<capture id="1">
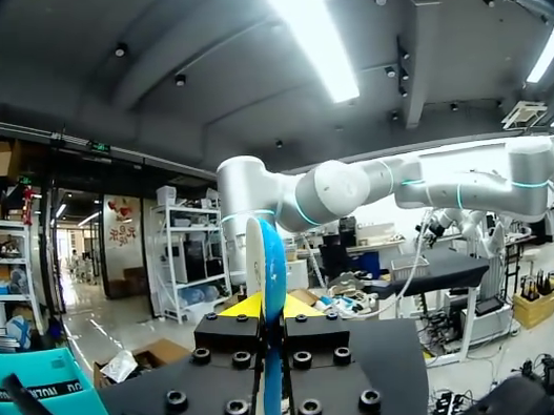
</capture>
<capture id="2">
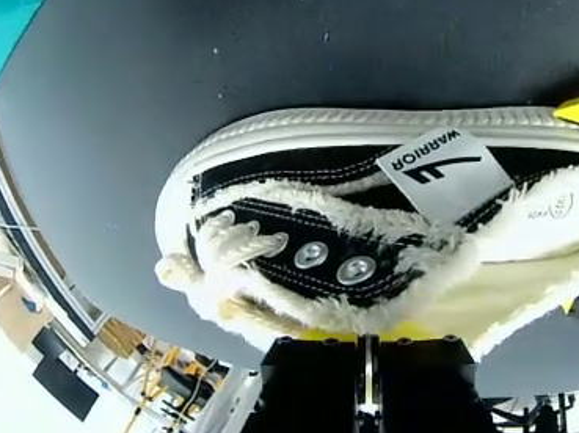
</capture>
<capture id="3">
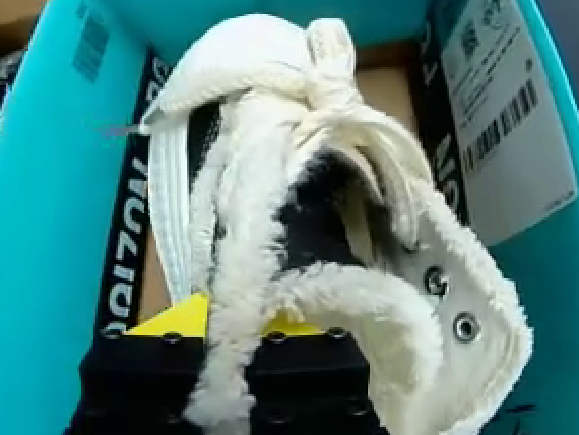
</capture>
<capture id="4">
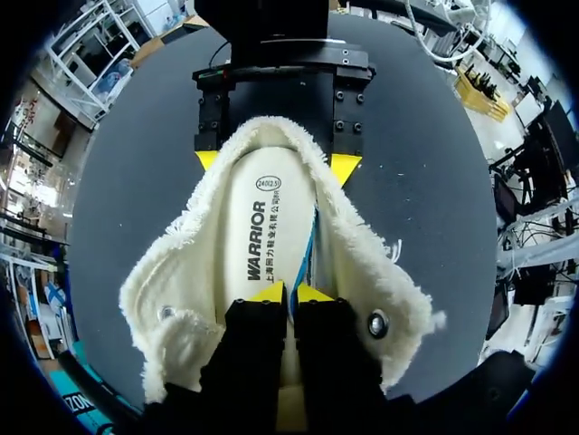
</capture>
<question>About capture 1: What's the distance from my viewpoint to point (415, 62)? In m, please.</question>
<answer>1.94m</answer>
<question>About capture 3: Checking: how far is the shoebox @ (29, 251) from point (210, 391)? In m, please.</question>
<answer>0.13m</answer>
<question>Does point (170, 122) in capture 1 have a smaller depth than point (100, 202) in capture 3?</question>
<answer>no</answer>
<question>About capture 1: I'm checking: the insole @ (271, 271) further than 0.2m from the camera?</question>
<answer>no</answer>
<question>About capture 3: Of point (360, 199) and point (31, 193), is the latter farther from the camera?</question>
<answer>yes</answer>
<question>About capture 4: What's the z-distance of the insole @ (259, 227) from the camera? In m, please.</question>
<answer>0.12m</answer>
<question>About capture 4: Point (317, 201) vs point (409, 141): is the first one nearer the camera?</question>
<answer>yes</answer>
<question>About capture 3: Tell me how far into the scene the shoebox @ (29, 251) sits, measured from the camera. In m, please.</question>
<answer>0.16m</answer>
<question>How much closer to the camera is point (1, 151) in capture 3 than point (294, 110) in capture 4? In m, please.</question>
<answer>0.02m</answer>
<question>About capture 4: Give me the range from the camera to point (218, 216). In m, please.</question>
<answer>0.11m</answer>
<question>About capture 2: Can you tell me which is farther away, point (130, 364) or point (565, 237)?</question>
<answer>point (130, 364)</answer>
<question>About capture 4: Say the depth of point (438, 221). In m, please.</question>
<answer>0.14m</answer>
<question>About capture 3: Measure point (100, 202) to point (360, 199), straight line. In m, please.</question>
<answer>0.14m</answer>
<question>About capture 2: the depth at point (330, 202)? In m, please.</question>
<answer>0.11m</answer>
